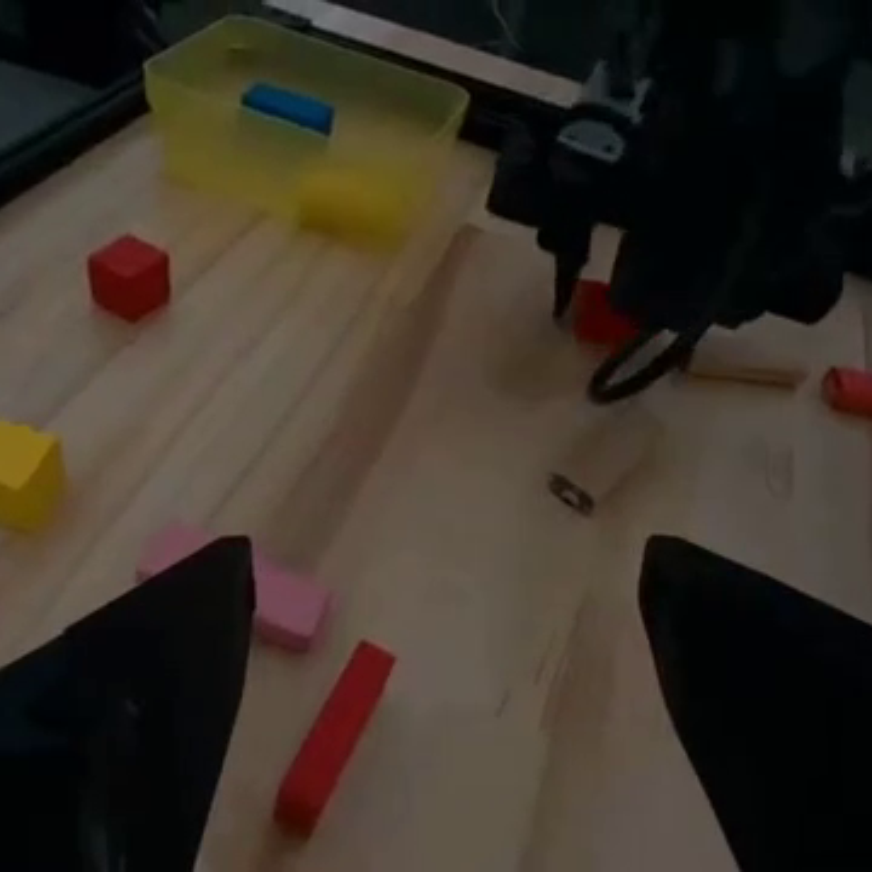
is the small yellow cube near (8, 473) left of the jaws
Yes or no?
yes
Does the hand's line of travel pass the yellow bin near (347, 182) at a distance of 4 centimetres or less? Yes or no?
no
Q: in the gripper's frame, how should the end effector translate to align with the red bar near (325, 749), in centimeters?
left 2.9 centimetres; down 12.6 centimetres
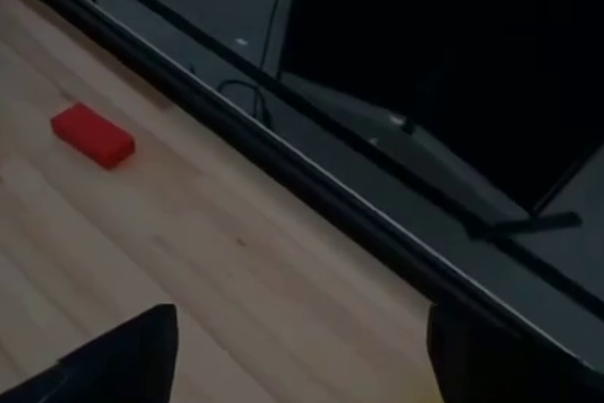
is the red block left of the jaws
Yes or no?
yes
